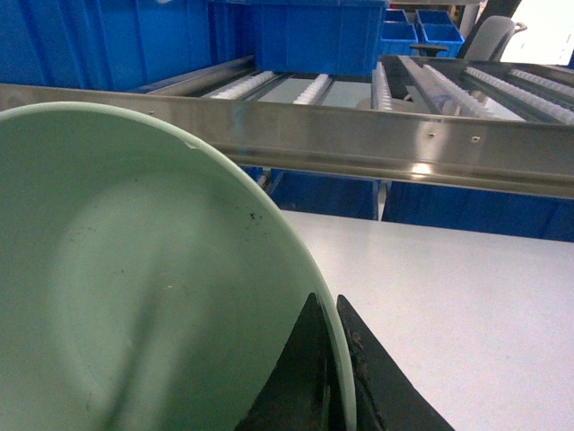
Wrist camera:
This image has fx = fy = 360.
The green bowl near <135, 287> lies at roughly 0.12 m from the camera.
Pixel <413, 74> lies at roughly 1.00 m from the camera.
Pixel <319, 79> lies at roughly 0.90 m from the camera.
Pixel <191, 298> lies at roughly 0.12 m from the camera.
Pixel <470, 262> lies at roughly 0.54 m from the camera.
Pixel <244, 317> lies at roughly 0.11 m from the camera.
